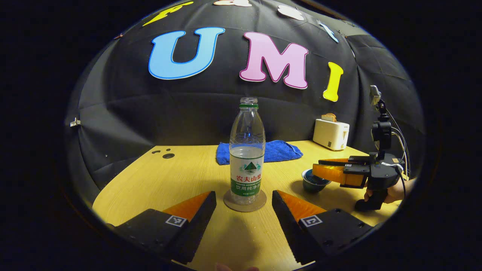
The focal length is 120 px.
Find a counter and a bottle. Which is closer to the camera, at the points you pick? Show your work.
Counter: pixel (180, 180), depth ≈ 28.1 cm
Bottle: pixel (246, 151), depth ≈ 18.1 cm
Compare the depths: 18.1 < 28.1
Closer: bottle
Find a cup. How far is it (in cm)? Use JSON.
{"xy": [313, 181], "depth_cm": 22.4}
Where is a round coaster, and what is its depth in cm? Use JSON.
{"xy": [244, 207], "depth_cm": 20.6}
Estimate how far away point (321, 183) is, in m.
0.21
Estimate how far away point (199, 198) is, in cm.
11.9
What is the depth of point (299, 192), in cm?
25.1
